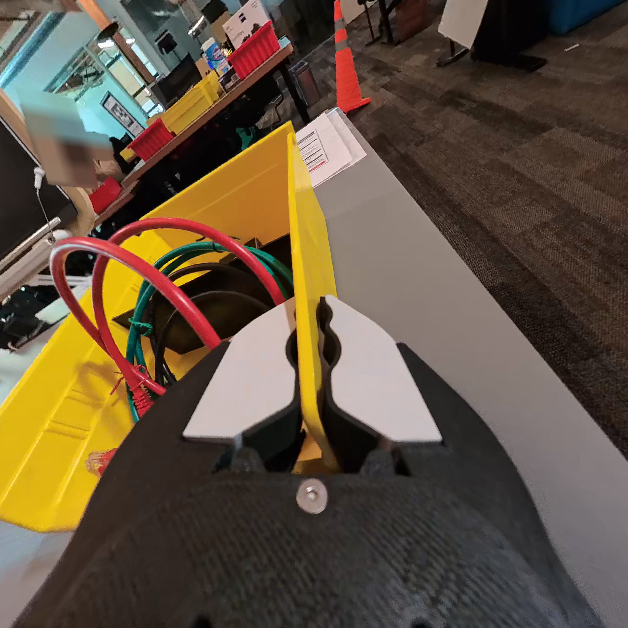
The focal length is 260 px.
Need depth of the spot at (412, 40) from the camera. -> 287.7 centimeters.
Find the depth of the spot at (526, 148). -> 120.1 centimeters.
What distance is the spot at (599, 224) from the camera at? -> 85.9 centimeters.
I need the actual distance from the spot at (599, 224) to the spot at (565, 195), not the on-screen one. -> 19.0 centimeters.
